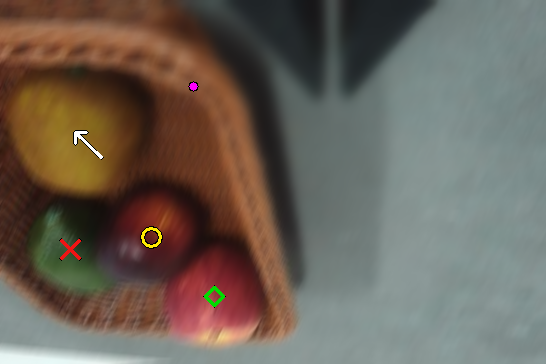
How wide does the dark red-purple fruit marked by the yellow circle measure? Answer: 2.2 inches
